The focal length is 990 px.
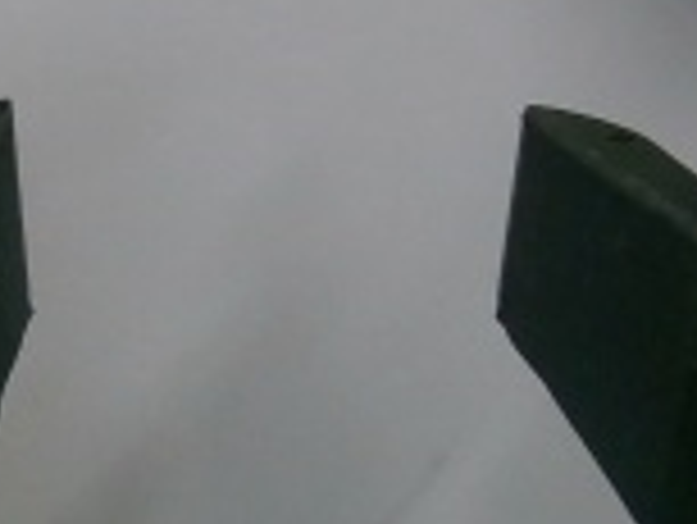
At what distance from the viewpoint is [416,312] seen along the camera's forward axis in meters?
0.17

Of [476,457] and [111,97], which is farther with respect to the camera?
[111,97]

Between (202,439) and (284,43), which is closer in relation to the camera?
(202,439)

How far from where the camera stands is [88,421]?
14.7 cm

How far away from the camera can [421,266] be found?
0.565 ft

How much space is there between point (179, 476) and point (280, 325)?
0.097ft

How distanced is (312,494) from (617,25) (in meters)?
0.12

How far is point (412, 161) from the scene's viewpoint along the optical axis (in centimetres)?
18.3

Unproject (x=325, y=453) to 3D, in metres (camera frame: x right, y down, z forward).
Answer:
(-0.004, 0.029, 0.152)

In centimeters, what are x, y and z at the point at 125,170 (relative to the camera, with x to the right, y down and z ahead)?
(-4.0, -1.6, 17.1)

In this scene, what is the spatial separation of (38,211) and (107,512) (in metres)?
0.05

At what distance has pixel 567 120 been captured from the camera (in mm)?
112

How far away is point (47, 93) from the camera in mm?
177

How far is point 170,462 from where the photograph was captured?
0.15 m

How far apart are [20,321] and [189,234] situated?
0.194ft

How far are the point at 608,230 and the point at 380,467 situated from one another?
0.07 meters

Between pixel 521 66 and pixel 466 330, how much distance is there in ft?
0.20

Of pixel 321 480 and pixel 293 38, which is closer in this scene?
pixel 321 480

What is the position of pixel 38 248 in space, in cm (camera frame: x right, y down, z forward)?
(-5.2, -0.2, 16.0)

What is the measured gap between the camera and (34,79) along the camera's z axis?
178mm

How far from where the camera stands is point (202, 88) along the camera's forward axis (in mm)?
183
